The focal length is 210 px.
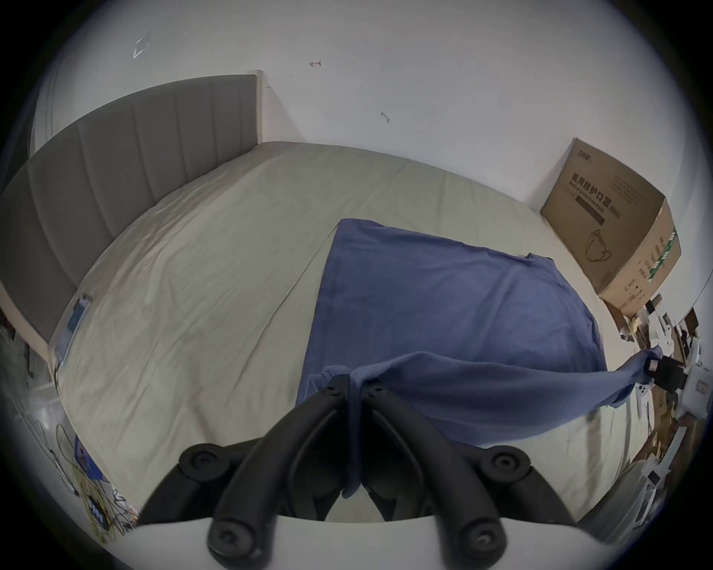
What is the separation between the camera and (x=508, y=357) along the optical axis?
0.241 metres

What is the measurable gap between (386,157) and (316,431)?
3.044ft

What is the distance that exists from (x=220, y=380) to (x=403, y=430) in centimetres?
20.5

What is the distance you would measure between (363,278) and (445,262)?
16.1 centimetres

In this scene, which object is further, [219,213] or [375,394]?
[219,213]

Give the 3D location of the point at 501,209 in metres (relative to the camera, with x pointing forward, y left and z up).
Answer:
(0.623, -0.530, 0.281)

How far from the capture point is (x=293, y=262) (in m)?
0.302

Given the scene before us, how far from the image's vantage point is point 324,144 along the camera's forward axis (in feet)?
2.644

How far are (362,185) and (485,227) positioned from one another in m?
0.348

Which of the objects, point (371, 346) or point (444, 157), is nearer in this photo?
point (371, 346)

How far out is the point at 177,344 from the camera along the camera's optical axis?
7.46 inches

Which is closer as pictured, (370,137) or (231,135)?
(231,135)

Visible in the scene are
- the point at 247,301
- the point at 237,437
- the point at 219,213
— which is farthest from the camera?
the point at 219,213

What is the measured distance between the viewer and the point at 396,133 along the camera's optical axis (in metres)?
0.755

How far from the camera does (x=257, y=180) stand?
0.481 metres

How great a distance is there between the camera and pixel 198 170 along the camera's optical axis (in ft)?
1.678

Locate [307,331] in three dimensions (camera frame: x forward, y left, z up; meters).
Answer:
(0.234, 0.056, -0.052)

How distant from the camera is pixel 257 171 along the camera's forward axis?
20.83 inches

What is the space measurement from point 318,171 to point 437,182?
406 millimetres

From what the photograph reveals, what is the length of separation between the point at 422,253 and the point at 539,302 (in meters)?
0.276

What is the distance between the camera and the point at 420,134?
740 millimetres

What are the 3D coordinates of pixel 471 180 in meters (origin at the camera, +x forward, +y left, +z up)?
(0.790, -0.520, 0.476)

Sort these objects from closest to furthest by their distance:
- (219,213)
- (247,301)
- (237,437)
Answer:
(237,437)
(247,301)
(219,213)
